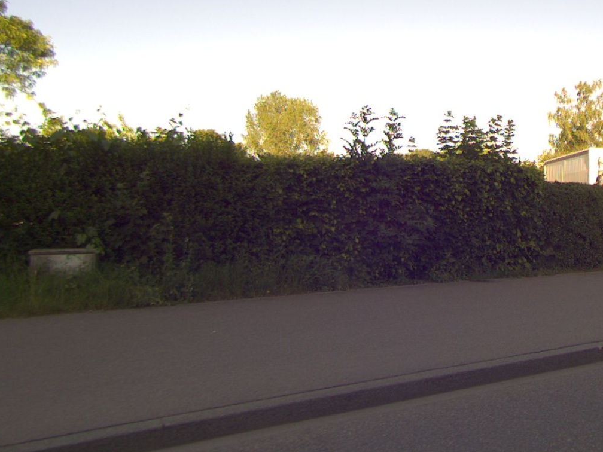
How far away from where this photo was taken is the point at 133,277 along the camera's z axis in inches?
325

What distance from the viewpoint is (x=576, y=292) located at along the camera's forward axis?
27.0ft

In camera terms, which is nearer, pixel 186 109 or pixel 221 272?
pixel 221 272

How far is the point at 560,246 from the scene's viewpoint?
10968 mm

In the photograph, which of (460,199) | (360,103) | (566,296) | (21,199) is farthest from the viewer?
(460,199)

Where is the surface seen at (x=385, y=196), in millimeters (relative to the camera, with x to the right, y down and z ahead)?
(1349, -448, 9305)

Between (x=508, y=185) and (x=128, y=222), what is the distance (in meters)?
6.25

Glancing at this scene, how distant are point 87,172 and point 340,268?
12.6 feet

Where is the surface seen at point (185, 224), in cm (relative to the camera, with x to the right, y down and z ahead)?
(-160, -4, 878)

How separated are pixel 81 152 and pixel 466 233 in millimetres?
6075

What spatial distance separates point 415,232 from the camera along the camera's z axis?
9426mm

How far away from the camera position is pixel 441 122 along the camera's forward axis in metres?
10.6

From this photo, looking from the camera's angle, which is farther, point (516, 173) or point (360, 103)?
point (516, 173)

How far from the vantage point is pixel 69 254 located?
837 centimetres

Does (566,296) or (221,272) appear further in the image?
(221,272)

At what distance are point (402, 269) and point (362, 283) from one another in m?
0.71

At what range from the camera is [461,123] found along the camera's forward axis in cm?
1115

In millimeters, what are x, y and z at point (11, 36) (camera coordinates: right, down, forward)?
(-4659, -2996, 10323)

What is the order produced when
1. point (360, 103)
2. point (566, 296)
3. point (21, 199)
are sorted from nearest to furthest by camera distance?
point (566, 296)
point (21, 199)
point (360, 103)

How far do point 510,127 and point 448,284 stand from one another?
10.8 ft

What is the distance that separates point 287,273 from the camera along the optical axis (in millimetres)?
8970

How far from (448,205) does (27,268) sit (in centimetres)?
617

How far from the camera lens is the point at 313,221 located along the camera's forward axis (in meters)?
9.18
